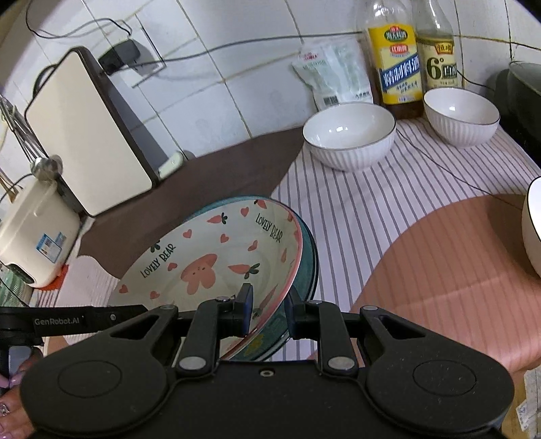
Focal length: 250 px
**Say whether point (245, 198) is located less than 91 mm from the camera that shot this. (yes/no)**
no

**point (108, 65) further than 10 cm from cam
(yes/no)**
yes

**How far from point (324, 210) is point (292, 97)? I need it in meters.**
0.24 m

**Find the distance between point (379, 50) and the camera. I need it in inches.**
10 in

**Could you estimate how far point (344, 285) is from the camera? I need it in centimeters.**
22 cm

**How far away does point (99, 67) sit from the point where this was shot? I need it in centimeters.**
32 cm

